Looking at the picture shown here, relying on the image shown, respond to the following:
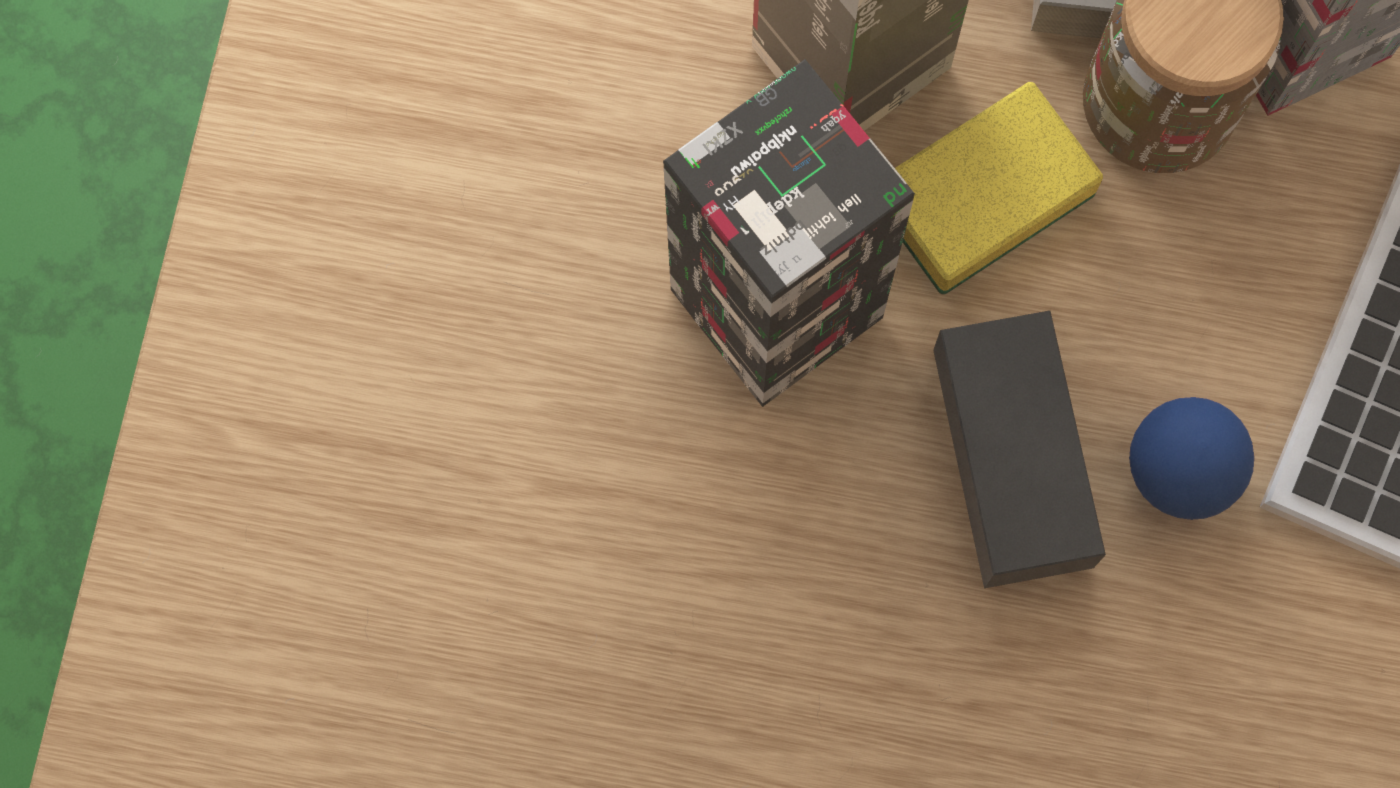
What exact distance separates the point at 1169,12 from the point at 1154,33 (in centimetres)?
1.2

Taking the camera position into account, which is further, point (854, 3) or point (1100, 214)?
point (1100, 214)

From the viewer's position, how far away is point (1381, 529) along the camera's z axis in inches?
44.34

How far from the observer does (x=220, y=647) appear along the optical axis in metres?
1.133

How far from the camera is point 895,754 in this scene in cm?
112.0

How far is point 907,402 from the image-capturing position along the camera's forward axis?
1.159 metres

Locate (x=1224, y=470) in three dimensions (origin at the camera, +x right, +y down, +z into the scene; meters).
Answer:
(0.237, 0.035, 1.097)

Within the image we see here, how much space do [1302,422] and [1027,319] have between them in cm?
14.0

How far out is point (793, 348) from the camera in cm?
108.8

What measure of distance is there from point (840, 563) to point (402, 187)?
28.1cm

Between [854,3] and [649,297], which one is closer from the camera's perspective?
[854,3]

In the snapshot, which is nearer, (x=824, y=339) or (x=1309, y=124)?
(x=824, y=339)

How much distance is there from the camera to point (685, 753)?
112.0 centimetres

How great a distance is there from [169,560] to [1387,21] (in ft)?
2.039

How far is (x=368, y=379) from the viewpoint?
3.816 feet

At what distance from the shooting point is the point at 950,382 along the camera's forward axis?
1126mm

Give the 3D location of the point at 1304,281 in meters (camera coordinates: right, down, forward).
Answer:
(0.292, -0.054, 1.173)
